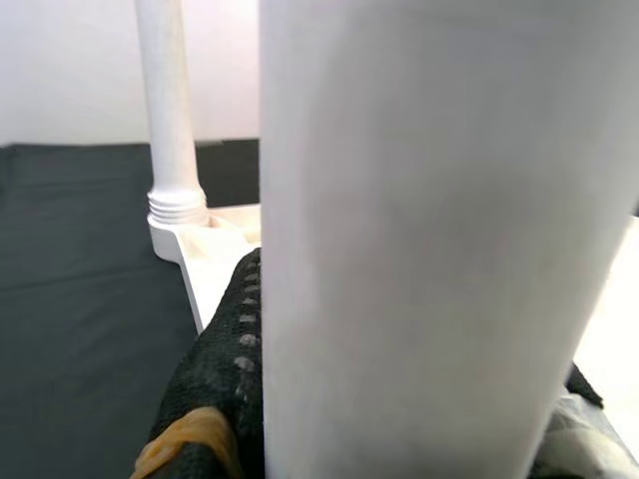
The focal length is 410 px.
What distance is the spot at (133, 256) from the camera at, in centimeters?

37.8

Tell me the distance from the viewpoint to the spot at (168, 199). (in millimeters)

340

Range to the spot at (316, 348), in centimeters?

6.0

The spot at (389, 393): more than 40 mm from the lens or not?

yes

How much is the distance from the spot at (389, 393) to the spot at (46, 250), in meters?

0.408

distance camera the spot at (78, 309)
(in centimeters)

31.0

